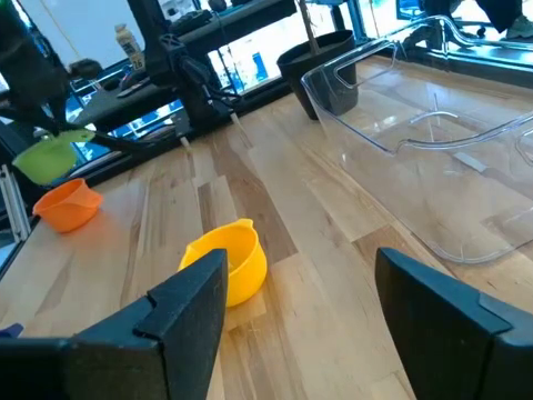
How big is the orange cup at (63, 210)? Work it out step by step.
Physical size: about 8.0 cm
Endpoints: (49, 225), (87, 187)
Apparent size = sqrt((87 - 49)^2 + (225 - 187)^2) = 54 px
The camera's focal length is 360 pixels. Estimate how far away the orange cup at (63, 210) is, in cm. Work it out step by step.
Distance = focal length * physical size / apparent size = 360 * 8.0 / 54 = 53.3 cm
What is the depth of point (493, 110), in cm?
39.8
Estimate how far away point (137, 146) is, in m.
0.702
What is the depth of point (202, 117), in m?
0.707
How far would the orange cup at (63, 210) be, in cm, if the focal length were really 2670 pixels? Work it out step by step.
Distance = focal length * physical size / apparent size = 2670 * 8.0 / 54 = 395.6 cm
